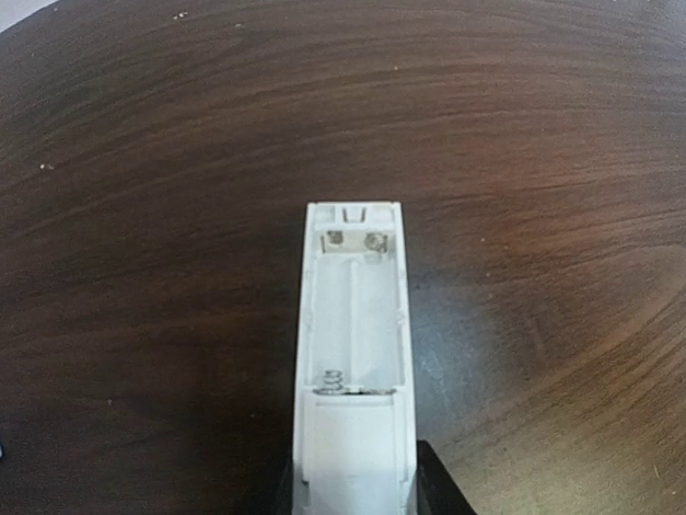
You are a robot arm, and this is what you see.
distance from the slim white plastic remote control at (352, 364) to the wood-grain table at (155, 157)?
~131 millimeters
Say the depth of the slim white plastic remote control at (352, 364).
~91 millimeters
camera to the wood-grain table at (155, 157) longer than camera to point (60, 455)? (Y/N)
Y
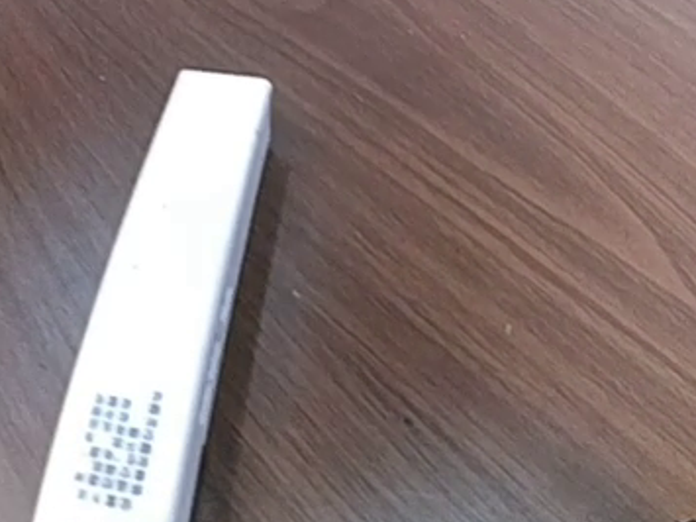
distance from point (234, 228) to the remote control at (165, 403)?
~49 millimeters
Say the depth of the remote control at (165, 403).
~134 millimeters
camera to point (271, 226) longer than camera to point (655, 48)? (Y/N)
N
